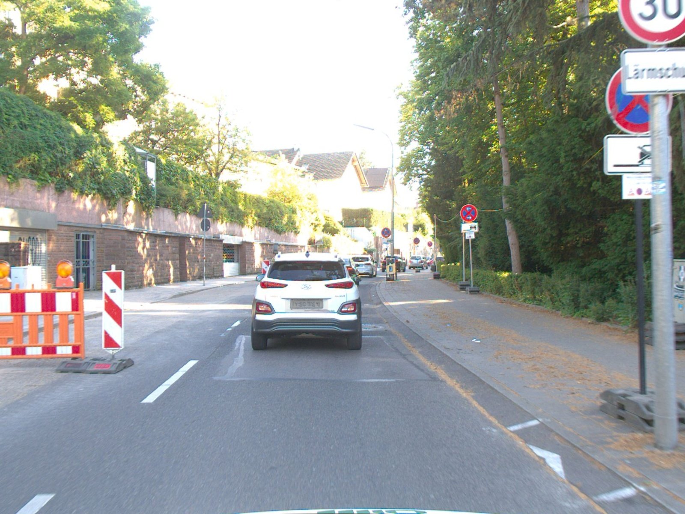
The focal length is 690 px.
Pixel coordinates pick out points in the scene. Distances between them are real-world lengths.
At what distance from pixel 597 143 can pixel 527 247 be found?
14.0 m

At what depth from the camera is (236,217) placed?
49.0 metres

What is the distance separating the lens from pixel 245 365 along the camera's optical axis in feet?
31.4

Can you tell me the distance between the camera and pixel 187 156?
144 ft

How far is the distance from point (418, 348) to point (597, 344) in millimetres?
2780

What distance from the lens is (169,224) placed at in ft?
117

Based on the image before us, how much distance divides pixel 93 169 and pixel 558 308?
59.8ft

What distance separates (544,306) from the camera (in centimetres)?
1674

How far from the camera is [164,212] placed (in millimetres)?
34838

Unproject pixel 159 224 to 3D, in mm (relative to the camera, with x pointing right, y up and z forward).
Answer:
(-9039, 1532, 34144)

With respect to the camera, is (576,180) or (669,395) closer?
(669,395)

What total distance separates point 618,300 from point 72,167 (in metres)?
19.1

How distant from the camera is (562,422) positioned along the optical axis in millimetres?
6122

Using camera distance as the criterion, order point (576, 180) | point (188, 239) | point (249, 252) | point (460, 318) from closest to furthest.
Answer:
1. point (576, 180)
2. point (460, 318)
3. point (188, 239)
4. point (249, 252)

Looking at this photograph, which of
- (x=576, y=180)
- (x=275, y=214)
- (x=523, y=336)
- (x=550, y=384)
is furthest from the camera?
(x=275, y=214)

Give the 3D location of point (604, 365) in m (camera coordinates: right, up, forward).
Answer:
(3.33, -1.31, 8.83)

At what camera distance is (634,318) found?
40.1ft

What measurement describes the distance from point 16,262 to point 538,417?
1582 centimetres

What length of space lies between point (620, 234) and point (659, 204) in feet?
4.69

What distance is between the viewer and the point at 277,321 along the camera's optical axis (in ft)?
34.4

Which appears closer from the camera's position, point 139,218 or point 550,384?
point 550,384

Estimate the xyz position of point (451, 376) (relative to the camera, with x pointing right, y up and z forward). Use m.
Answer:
(1.39, -1.46, 8.84)

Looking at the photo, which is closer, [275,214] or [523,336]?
[523,336]
